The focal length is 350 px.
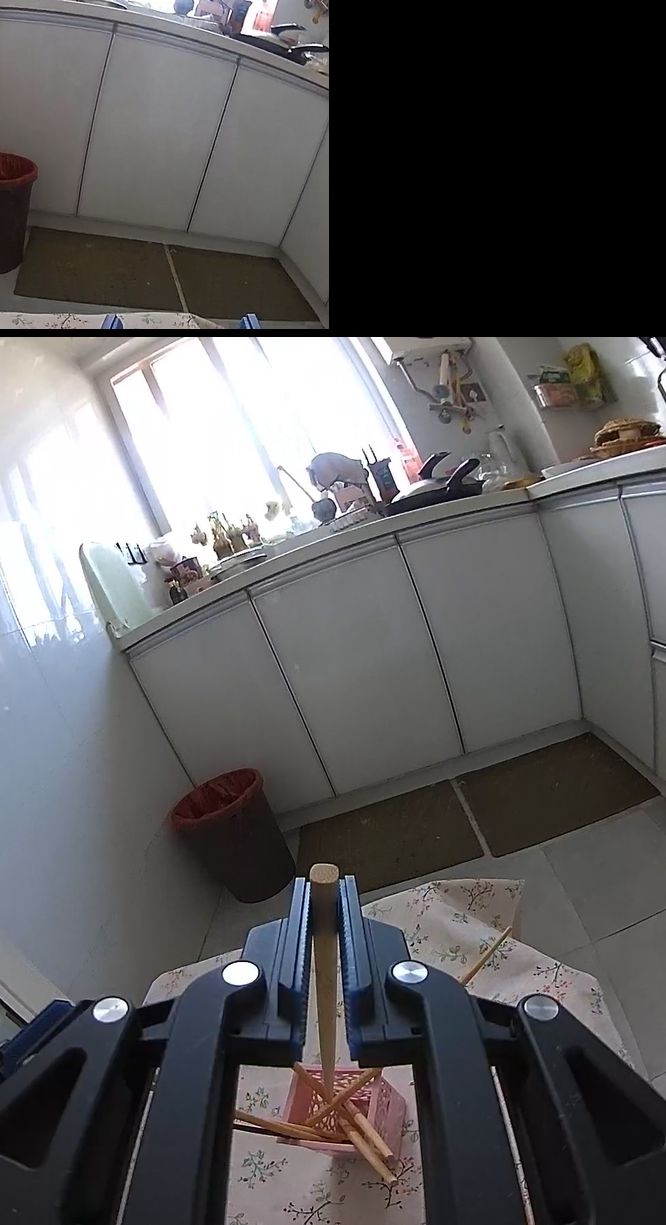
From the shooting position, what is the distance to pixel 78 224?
47.27 inches

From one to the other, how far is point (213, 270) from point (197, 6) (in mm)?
1179

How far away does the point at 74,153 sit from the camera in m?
1.11

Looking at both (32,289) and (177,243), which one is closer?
(32,289)

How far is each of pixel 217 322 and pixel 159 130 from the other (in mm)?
617

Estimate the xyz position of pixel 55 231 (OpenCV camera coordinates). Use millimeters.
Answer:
(-394, 228, 1197)

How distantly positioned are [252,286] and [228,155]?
1.542 feet

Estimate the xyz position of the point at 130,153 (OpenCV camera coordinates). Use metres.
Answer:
(-0.110, -0.036, 1.136)

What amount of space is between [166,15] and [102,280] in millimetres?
1181

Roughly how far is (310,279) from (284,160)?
0.43 metres

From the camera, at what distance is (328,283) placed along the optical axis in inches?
39.56

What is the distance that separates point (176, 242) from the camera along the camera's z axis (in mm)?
1287

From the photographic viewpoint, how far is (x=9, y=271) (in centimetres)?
93.0

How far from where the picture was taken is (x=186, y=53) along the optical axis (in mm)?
1053

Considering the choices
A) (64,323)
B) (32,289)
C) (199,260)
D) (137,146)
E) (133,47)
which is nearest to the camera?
(64,323)

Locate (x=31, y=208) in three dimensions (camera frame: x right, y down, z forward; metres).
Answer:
(-0.460, 0.136, 1.146)

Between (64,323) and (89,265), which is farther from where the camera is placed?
(89,265)

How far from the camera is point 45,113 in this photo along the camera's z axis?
1.05 meters

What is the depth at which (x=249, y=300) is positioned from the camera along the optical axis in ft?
3.52

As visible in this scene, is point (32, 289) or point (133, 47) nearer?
point (32, 289)

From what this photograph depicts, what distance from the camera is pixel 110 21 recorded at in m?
0.99

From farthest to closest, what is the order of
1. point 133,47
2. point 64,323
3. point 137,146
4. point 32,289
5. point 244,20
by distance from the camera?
point 244,20, point 137,146, point 133,47, point 32,289, point 64,323

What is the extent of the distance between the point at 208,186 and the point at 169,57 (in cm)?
46.2
